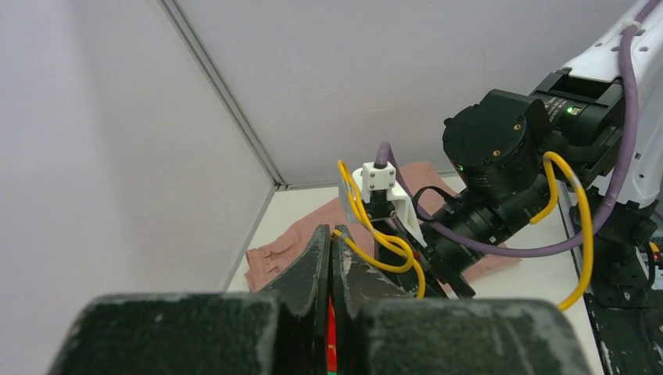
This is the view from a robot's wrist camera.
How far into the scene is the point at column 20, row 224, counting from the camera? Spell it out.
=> nineteen inches
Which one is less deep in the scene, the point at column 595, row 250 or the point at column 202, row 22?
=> the point at column 595, row 250
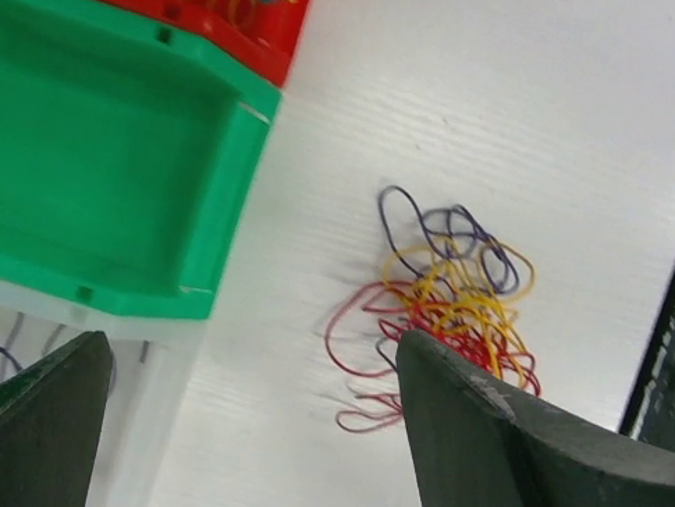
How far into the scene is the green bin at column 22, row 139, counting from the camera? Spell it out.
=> twelve inches
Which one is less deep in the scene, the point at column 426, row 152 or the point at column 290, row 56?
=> the point at column 290, row 56
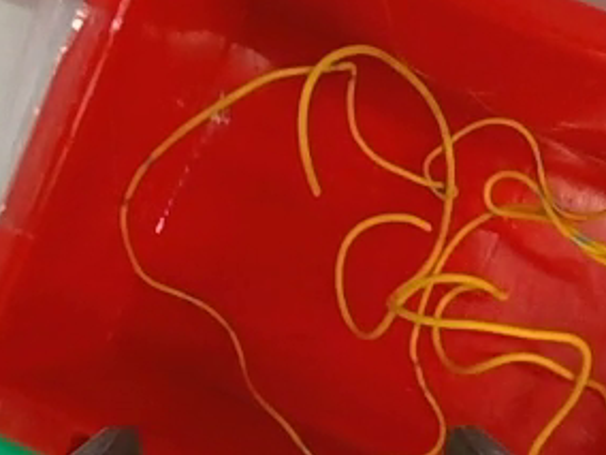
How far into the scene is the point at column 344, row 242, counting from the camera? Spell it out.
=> ten inches
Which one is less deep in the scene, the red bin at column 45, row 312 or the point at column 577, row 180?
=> the red bin at column 45, row 312
